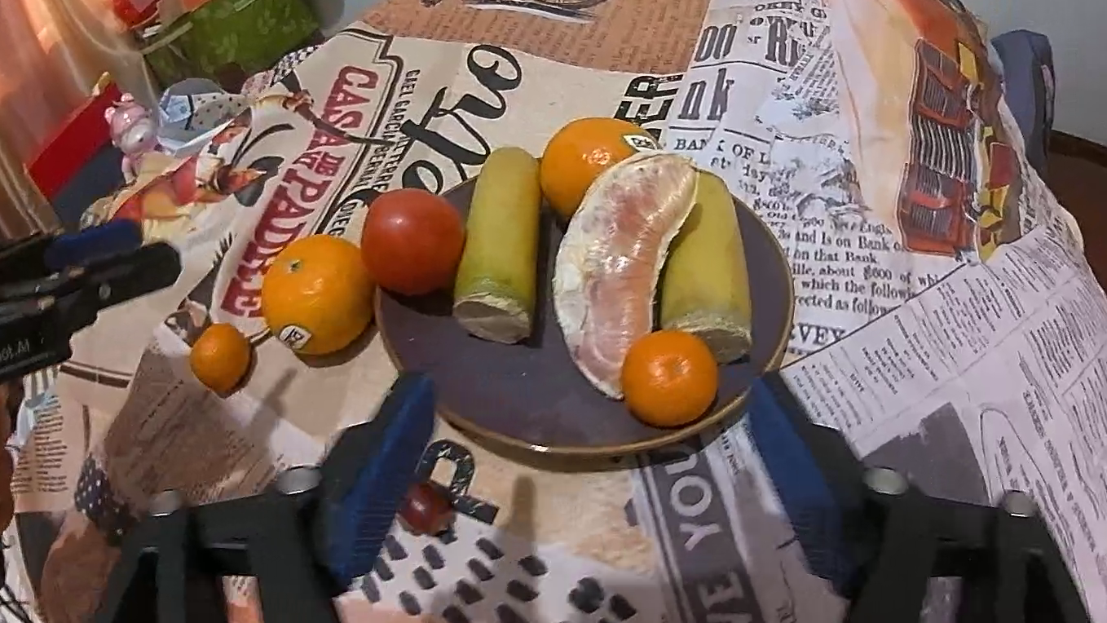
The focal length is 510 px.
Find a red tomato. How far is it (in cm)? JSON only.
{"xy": [412, 242], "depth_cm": 20.2}
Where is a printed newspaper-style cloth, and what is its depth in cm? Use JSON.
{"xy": [970, 324], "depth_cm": 19.9}
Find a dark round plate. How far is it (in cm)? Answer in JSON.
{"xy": [522, 406], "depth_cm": 18.9}
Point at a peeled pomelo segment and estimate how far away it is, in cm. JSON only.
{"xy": [628, 267], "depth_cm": 20.8}
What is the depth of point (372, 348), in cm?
23.3
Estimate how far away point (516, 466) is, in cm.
18.7
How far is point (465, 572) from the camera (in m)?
0.157
